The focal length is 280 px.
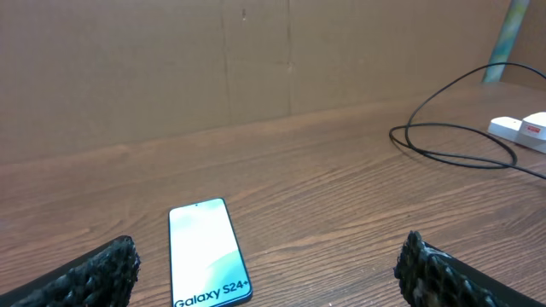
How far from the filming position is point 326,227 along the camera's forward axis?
1.124 ft

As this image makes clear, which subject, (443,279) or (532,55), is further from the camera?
(532,55)

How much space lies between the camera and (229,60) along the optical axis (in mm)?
556

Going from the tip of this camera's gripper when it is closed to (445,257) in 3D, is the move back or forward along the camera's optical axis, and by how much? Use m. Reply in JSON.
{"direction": "back", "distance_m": 0.018}

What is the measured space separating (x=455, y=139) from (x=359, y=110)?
0.22m

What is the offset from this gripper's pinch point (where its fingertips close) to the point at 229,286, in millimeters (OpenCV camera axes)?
(-42, 93, 169)

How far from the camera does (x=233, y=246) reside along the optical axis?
307 mm

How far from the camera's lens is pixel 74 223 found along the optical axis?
0.36 metres

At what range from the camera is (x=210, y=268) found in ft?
0.93

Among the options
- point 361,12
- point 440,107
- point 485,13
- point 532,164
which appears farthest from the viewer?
point 485,13

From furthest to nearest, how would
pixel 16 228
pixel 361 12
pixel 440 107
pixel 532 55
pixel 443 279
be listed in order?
pixel 532 55
pixel 440 107
pixel 361 12
pixel 16 228
pixel 443 279

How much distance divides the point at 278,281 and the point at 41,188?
0.41 metres

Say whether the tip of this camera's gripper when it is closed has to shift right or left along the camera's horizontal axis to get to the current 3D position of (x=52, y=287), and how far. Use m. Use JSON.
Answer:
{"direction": "left", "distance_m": 0.048}

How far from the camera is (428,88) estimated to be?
79.7cm

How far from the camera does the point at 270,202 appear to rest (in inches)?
15.22

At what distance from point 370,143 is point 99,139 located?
20.49 inches

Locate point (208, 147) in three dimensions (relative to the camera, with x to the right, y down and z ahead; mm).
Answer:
(-126, -14, 536)

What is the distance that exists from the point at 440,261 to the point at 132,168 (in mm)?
491

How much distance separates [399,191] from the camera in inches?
15.77

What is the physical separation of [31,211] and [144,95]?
0.26 meters

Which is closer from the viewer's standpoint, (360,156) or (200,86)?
(360,156)

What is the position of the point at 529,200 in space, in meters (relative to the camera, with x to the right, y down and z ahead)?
(0.349, 0.064, 0.374)

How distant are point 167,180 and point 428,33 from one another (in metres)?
0.73

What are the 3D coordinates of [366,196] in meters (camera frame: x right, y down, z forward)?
(0.131, 0.060, 0.393)

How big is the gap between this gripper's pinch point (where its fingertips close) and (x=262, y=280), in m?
0.21

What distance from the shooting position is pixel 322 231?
336 mm
